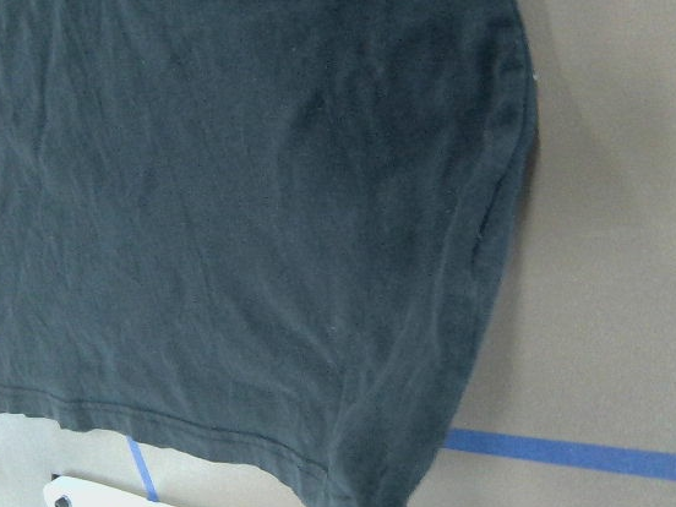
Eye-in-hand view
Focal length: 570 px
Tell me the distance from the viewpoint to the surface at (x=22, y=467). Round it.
48 cm

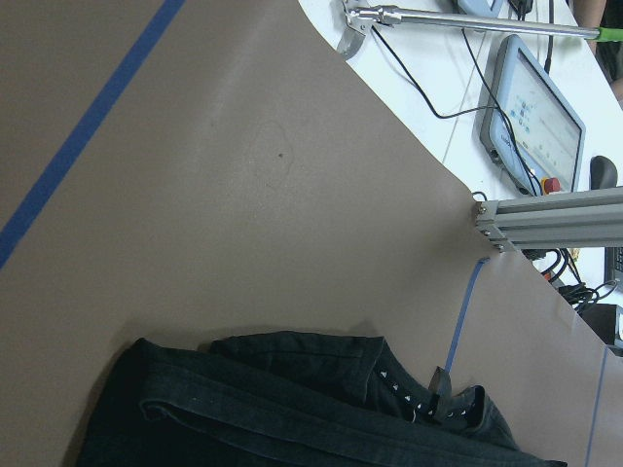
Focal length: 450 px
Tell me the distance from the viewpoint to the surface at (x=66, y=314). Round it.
26 cm

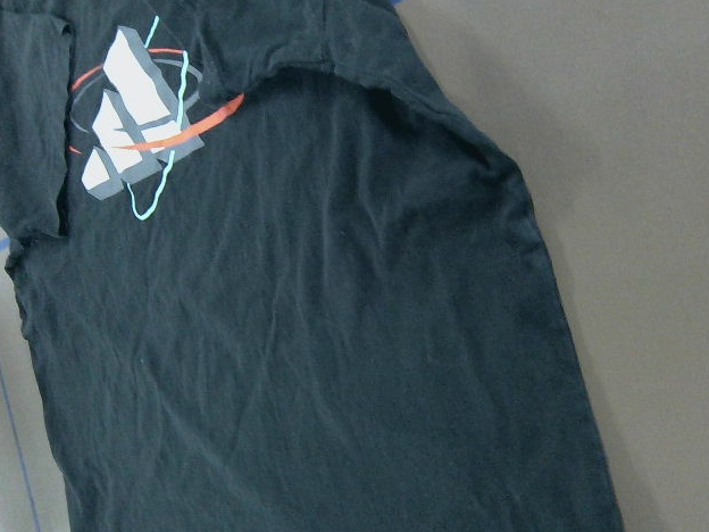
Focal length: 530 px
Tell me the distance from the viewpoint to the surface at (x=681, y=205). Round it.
20 cm

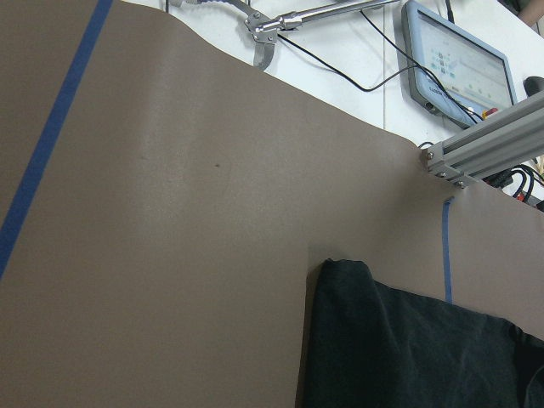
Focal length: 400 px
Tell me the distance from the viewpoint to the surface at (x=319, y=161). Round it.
39 cm

